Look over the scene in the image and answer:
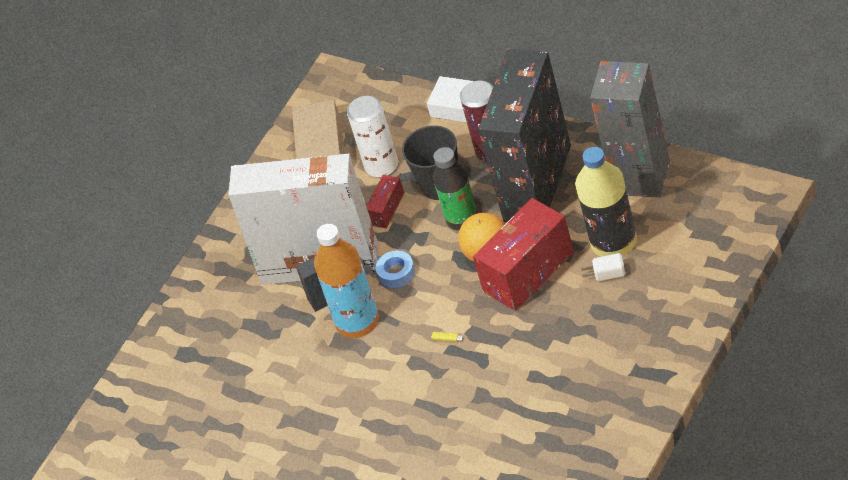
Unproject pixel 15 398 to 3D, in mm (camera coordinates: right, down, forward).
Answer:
(-708, 275, 5913)

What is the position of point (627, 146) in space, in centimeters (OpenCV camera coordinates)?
(29.6, -13.6, 495.7)

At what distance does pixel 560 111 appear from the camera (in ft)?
16.615

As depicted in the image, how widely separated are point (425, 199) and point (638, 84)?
16.37 inches

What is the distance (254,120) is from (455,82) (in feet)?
3.509

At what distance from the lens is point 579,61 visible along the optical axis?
20.230 ft

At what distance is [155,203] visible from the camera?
20.164 ft

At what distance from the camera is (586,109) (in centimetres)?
608.7

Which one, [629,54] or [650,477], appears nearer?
[650,477]

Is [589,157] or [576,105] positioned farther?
[576,105]

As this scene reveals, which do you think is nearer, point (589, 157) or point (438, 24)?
point (589, 157)

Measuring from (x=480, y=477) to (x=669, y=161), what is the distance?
0.614m

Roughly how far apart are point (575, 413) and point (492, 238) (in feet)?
0.986

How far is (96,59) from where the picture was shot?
21.045ft

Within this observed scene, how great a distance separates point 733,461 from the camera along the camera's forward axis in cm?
552.6

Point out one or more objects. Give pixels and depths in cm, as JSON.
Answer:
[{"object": "box", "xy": [524, 132], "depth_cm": 490.9}]

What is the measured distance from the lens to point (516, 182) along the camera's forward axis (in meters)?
4.978

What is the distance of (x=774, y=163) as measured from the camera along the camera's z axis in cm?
591.8
